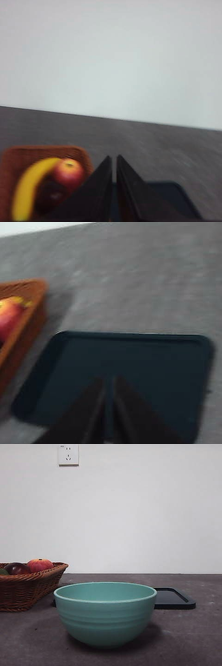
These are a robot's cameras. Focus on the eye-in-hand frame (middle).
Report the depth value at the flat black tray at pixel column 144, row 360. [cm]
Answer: The camera is 50.0 cm from the flat black tray at pixel column 144, row 360.
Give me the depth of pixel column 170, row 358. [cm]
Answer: About 48.6 cm.
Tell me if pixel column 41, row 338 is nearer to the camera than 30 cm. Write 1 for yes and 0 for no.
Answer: 0
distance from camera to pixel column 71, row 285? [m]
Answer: Maybe 0.707 m.
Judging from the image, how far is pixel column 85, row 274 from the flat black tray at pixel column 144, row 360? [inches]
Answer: Close to 11.2 in.
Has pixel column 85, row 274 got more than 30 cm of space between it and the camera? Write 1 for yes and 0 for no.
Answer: 1
